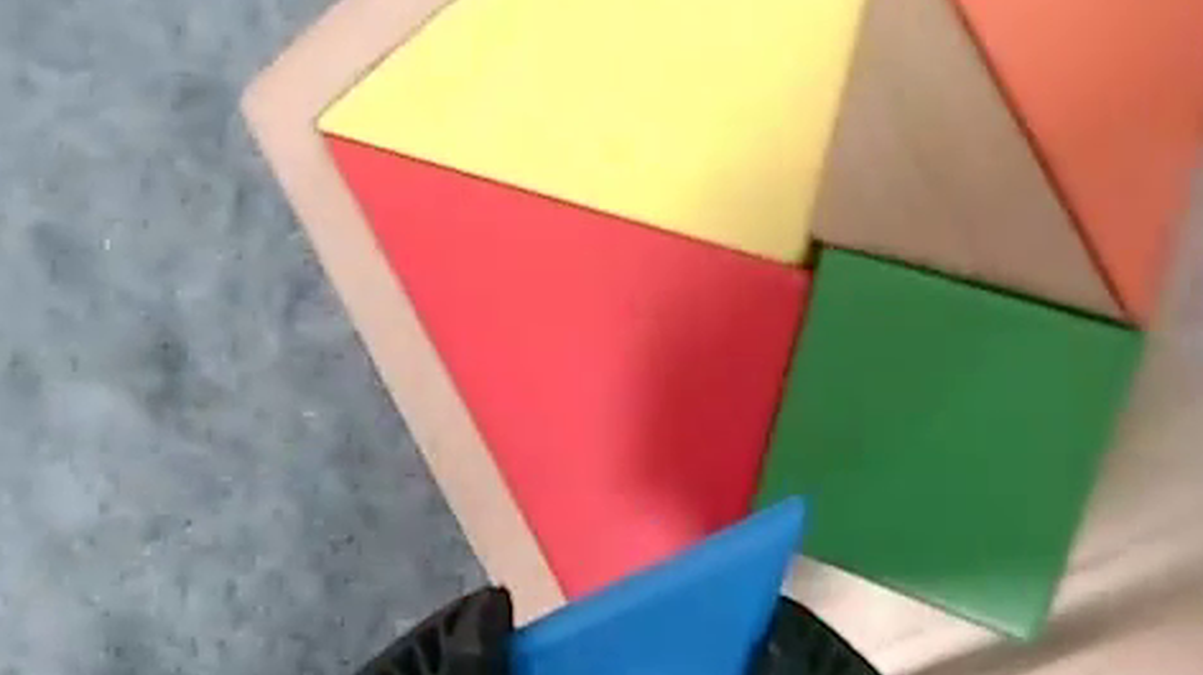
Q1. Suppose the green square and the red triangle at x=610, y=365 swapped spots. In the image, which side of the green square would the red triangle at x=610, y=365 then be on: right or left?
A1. right

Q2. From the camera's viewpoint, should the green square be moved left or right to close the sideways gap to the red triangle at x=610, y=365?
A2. left

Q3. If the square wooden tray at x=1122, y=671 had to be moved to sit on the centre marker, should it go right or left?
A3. left

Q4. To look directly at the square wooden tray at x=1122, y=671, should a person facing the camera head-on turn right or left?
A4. left

